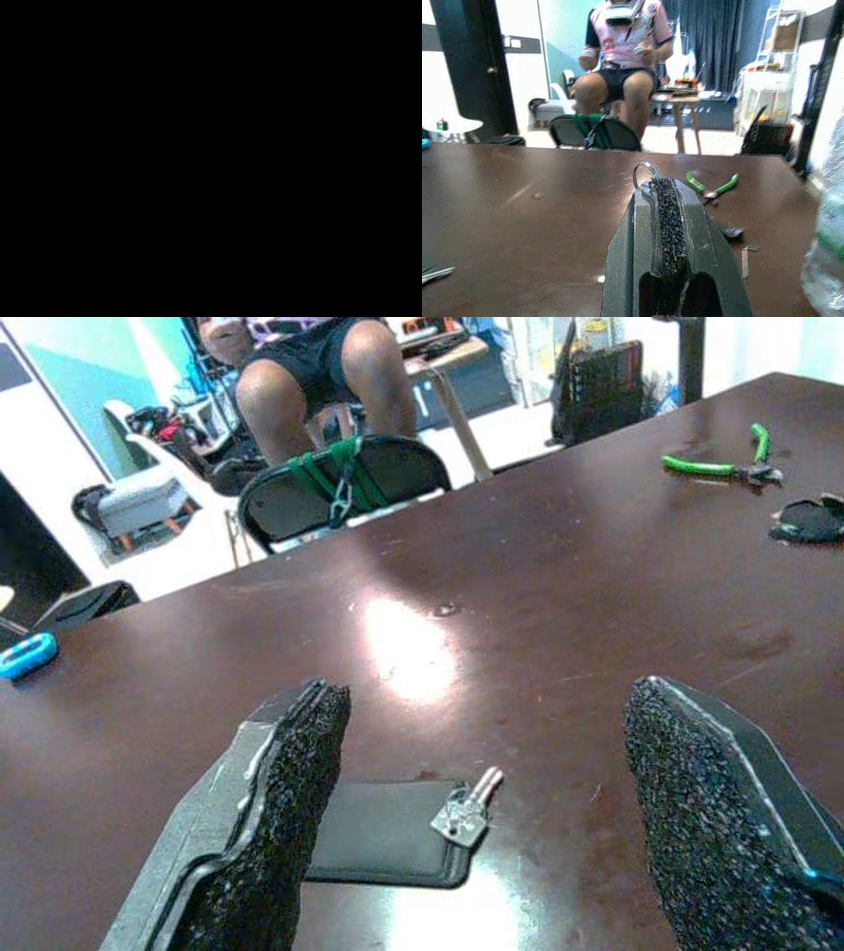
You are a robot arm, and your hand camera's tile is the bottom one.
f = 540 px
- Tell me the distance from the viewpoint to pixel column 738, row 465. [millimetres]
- 510mm.
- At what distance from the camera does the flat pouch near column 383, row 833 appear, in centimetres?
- 31.1cm.
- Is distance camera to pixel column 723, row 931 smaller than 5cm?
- No.
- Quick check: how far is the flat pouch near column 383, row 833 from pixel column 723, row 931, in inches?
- 10.2in.
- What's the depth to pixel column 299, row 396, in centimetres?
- 110.1cm.
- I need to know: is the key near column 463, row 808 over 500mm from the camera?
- No.
